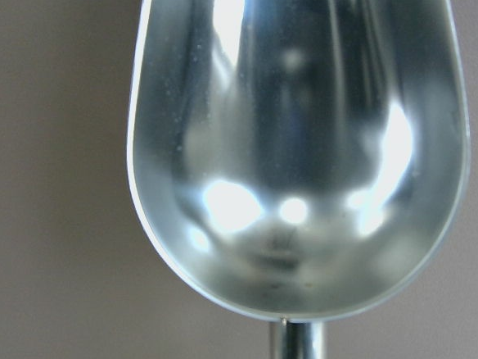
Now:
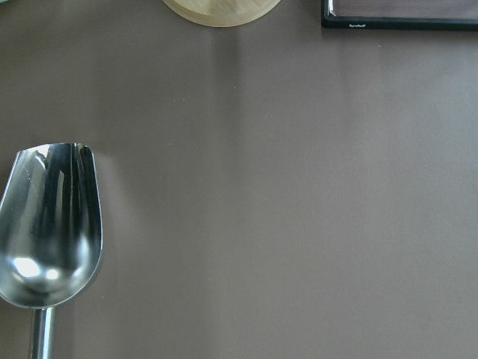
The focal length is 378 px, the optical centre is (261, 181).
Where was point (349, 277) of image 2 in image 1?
out of view
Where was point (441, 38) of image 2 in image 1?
out of view
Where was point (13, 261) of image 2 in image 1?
[202, 188]
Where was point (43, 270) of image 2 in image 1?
[272, 205]
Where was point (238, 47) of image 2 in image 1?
out of view
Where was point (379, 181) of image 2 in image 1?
out of view
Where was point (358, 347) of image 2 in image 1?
out of view
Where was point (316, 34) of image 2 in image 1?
out of view
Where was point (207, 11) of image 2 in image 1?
out of view
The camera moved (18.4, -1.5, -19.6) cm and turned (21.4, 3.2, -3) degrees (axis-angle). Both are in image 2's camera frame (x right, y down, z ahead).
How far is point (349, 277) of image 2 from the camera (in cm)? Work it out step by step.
Same point in image 1: out of view, so can't triangulate
Depth by eye ≈ 35.8 cm
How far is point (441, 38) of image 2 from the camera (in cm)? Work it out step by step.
Same point in image 1: out of view, so can't triangulate
Depth by eye ≈ 37.0 cm
